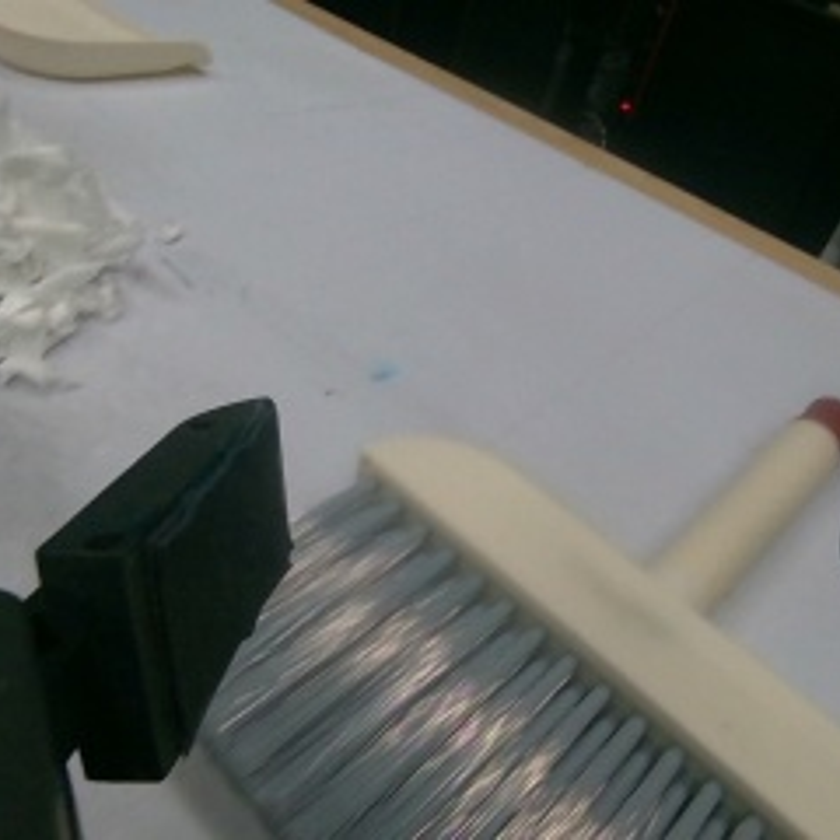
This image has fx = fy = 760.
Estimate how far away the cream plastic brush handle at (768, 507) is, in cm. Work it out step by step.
Physical size ≈ 2.2 cm
Opposite edges: (735, 476), (786, 524)
Apparent size = √((786 - 735)² + (524 - 476)²) = 70 px
Depth = focal length · physical size / apparent size = 760 · 2.2 / 70 = 23.9 cm
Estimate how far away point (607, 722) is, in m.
0.16
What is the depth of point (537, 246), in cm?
36.8
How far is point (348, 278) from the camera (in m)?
0.30
